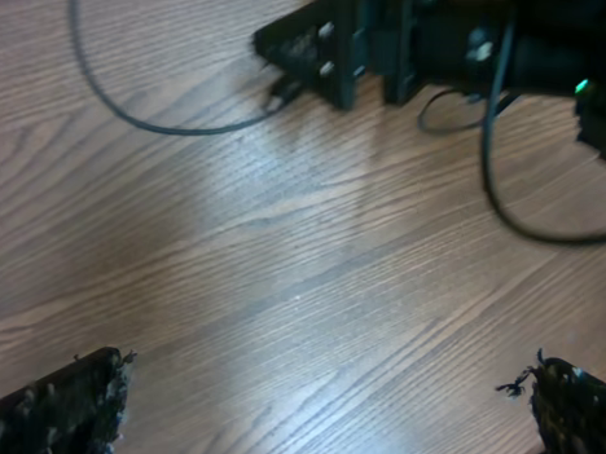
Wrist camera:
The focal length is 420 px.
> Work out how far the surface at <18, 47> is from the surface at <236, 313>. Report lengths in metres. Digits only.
0.255
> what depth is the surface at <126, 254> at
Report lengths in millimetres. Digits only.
342
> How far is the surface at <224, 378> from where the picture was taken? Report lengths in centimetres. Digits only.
36.6
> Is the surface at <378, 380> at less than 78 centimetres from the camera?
yes
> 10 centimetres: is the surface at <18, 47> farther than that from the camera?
yes
